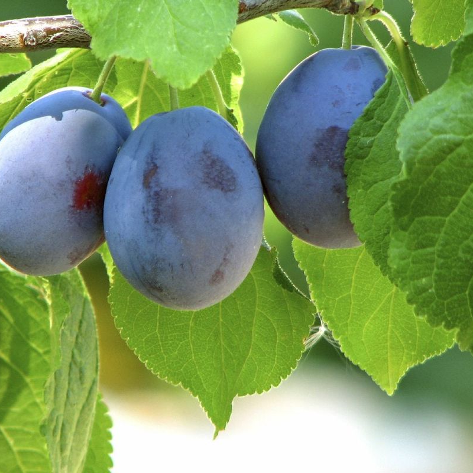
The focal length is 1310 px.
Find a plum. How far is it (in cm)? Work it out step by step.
Location: (184, 208)
Edges: (184, 108), (184, 308)
Apparent span = 308 - 108 = 200 px
True span: about 4.4 cm
Depth = focal length * true span / apparent span = 1310 * 4.4 / 200 = 28.8 cm
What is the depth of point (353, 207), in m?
0.291
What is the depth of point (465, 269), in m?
0.268
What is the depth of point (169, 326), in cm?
35.4
